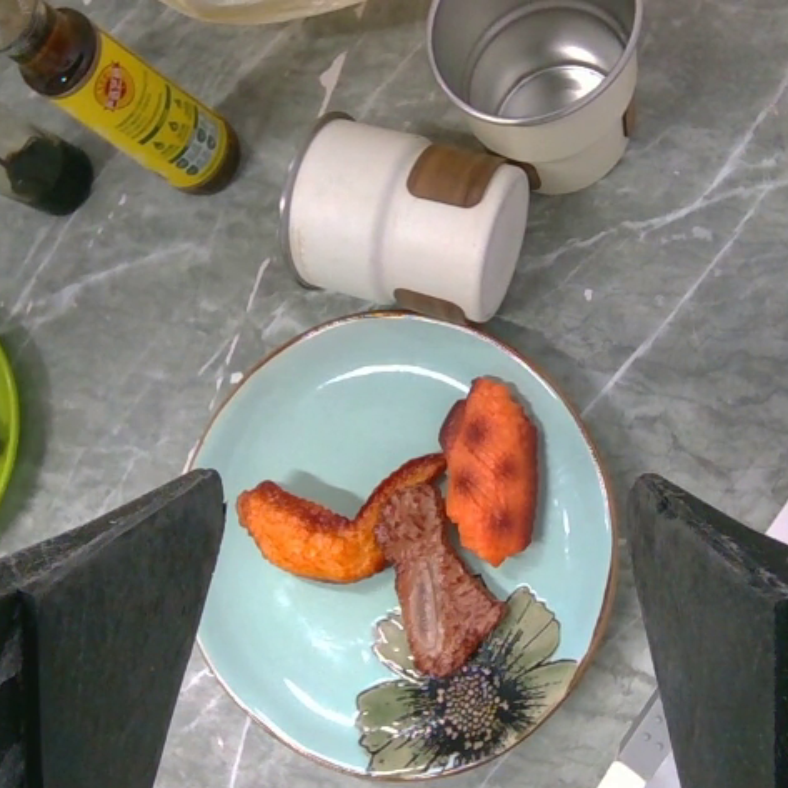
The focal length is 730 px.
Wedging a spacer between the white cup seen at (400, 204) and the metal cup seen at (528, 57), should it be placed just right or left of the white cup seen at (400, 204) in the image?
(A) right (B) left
A
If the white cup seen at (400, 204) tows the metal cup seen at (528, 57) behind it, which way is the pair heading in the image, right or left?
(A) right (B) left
B
